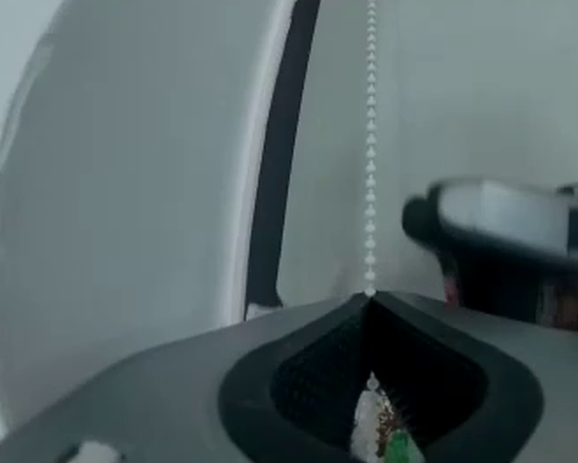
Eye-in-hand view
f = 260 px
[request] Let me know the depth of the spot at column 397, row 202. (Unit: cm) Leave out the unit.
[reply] 21.2
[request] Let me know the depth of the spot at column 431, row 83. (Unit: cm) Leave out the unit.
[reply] 20.4
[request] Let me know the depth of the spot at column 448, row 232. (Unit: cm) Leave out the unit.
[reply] 9.4
